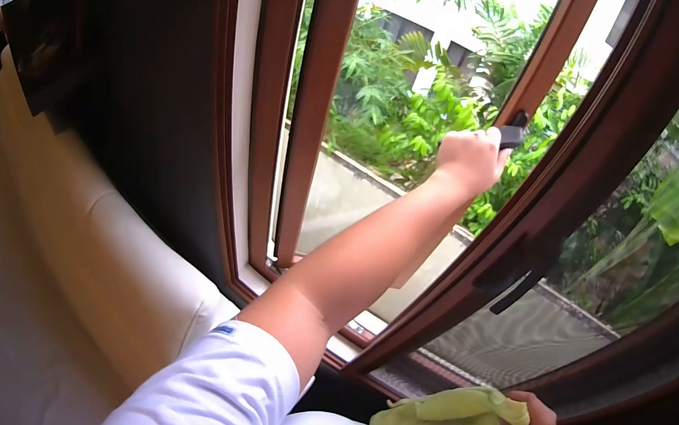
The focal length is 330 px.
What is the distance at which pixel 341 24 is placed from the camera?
358mm

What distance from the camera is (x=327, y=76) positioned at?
0.41 metres

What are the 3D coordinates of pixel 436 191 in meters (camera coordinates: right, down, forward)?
(0.110, -0.023, 0.363)

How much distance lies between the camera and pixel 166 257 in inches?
19.01

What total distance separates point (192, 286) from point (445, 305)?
0.37m

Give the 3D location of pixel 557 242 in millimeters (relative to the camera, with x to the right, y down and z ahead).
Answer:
(237, 41, 304)

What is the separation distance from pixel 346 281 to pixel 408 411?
35.6 centimetres

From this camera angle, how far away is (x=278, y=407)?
8.47 inches

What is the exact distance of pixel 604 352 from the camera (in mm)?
395

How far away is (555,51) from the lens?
338 millimetres

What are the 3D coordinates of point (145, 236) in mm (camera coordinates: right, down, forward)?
(-324, 51, 487)

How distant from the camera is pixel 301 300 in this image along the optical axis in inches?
10.91

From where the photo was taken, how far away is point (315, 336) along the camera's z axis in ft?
0.90

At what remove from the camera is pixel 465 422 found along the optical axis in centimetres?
35.0
